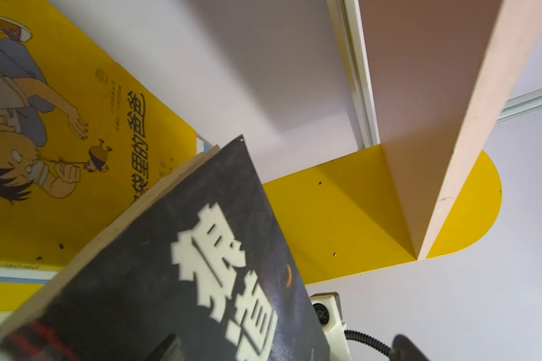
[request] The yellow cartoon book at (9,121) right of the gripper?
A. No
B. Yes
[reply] A.
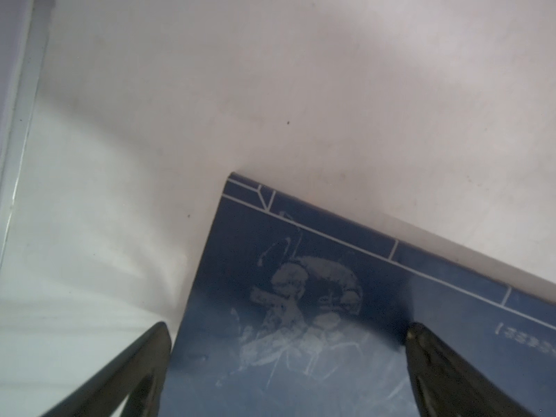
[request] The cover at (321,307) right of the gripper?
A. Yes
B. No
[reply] A.
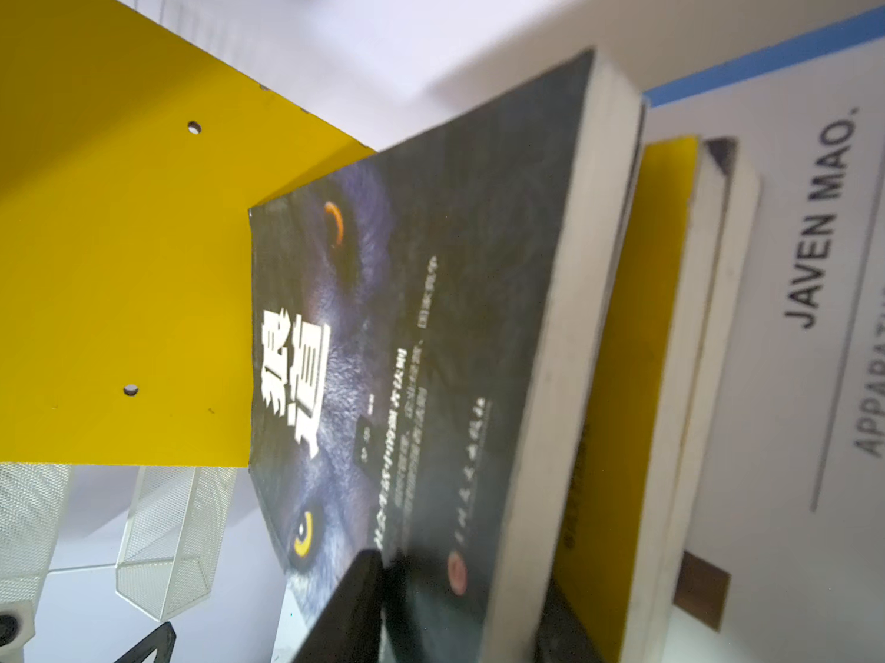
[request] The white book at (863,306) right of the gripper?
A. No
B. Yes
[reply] B.
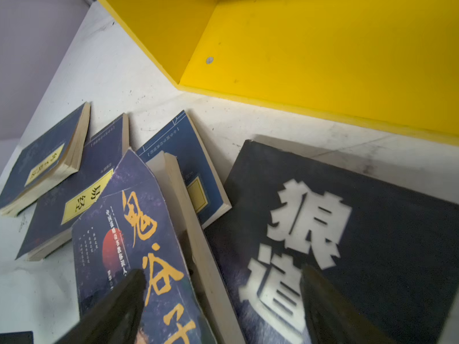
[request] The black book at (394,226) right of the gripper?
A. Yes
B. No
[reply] A.
